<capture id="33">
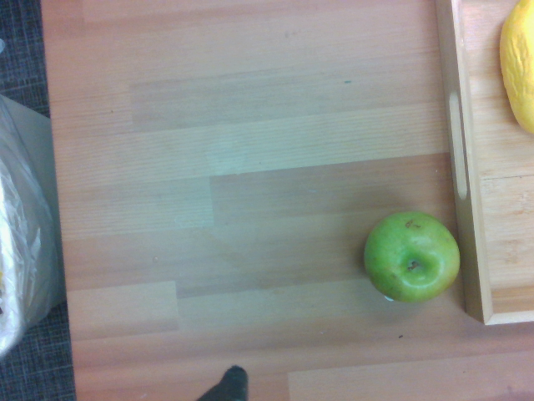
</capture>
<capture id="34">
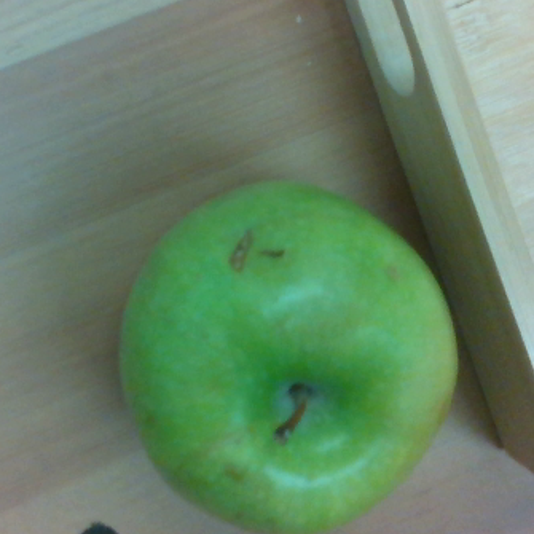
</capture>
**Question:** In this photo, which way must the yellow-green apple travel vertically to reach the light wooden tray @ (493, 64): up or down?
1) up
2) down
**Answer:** 1

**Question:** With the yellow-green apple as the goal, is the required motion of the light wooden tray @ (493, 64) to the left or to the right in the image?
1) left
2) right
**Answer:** 1

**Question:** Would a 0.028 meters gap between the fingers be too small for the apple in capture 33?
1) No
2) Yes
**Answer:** 2

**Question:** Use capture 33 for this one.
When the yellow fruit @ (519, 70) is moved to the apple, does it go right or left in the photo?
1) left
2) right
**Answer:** 1

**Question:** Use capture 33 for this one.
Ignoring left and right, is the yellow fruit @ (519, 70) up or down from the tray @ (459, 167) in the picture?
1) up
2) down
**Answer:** 1

